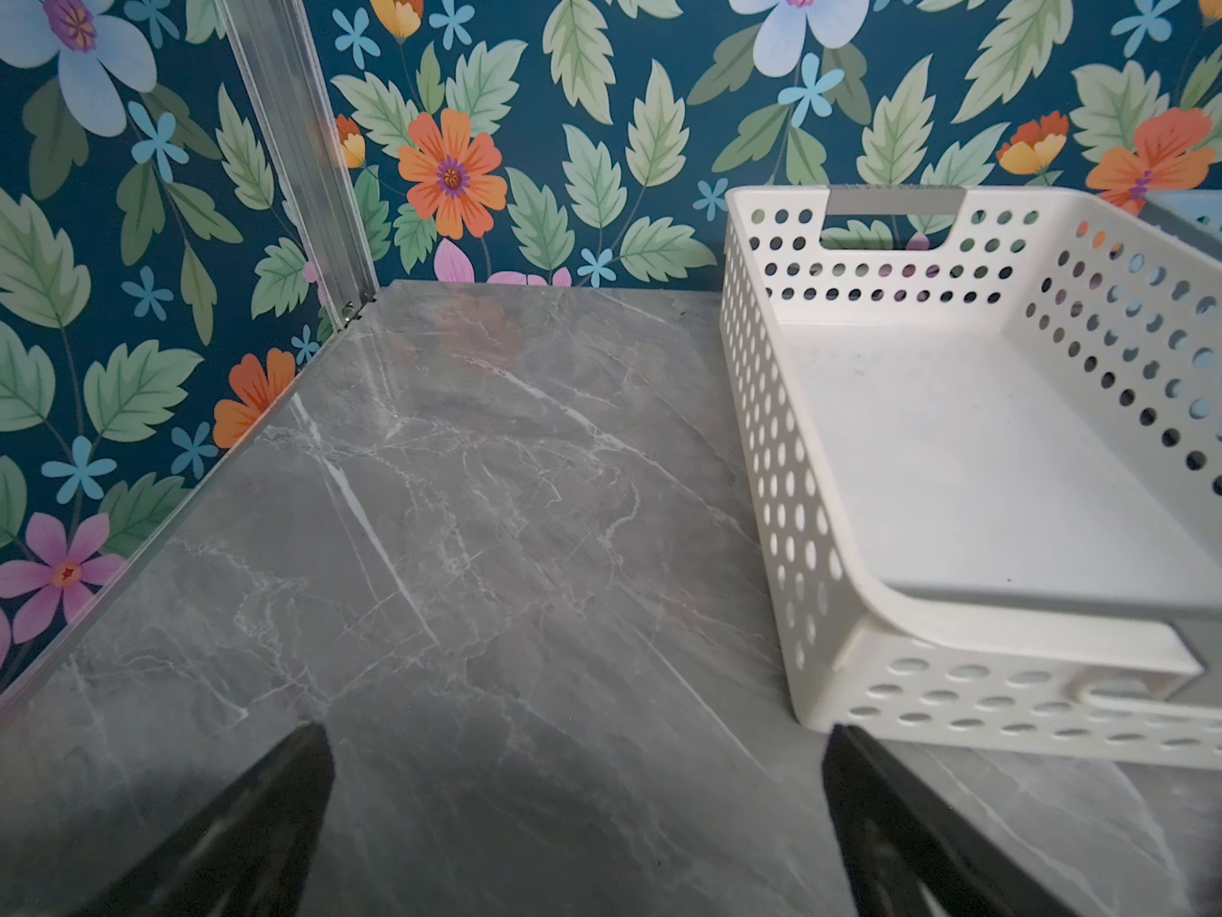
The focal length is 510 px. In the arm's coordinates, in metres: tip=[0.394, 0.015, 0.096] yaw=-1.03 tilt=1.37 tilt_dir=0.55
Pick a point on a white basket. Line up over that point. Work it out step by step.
White basket: pixel (1036, 418)
Going straight down, the gripper lands at: (593, 890)
Error right in the picture: about 0.246 m
Error up in the picture: about 0.190 m
Picture right, in the arm's axes = (cos(yaw), sin(yaw)) = (cos(-1.03), sin(-1.03)) = (0.515, -0.857)
Picture up, in the arm's axes = (-sin(yaw), cos(yaw)) = (0.857, 0.515)
Move = error right * picture right + error up * picture up = 0.246 * (0.515, -0.857) + 0.190 * (0.857, 0.515) = (0.290, -0.113) m
Goal = tip + move = (0.394, 0.015) + (0.290, -0.113) = (0.684, -0.098) m
Length of the move = sqrt(0.290^2 + (-0.113)^2) = 0.311 m
Lined up to begin with (within 0.02 m)? 0.311 >= 0.02, so no
